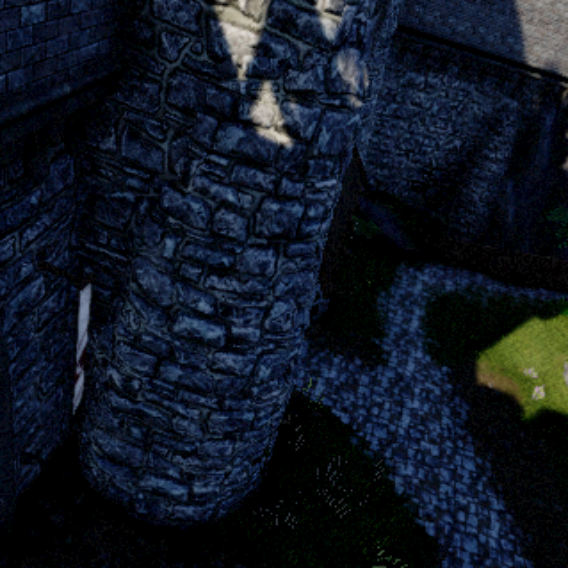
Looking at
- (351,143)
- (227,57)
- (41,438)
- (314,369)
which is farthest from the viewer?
(314,369)

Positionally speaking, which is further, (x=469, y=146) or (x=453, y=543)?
(x=469, y=146)

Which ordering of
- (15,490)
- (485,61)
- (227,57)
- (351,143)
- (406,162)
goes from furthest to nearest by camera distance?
1. (406,162)
2. (485,61)
3. (15,490)
4. (351,143)
5. (227,57)

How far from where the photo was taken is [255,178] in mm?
8700

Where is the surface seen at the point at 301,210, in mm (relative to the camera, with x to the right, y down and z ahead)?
(290, -1032, 8989)

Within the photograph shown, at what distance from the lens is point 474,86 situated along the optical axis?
25.2m

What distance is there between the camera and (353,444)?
1536 cm

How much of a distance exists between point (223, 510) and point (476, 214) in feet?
66.6

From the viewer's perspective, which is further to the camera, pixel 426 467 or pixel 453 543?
pixel 426 467

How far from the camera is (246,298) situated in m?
9.59

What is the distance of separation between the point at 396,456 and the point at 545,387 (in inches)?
306

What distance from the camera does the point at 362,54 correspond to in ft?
28.0

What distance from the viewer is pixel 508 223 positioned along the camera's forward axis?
90.9ft

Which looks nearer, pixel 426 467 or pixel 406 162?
pixel 426 467

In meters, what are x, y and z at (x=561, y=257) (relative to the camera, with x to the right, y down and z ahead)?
(14.76, -1.19, 30.29)

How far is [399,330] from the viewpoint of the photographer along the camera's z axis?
20.7m

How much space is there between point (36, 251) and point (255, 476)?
22.5ft

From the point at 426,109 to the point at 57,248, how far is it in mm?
19598

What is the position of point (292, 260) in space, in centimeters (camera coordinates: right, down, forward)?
(16, -30, 955)

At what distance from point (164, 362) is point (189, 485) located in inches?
125

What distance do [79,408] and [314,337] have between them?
8457mm

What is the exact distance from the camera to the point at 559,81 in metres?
25.8

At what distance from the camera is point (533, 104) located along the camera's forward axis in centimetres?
2652
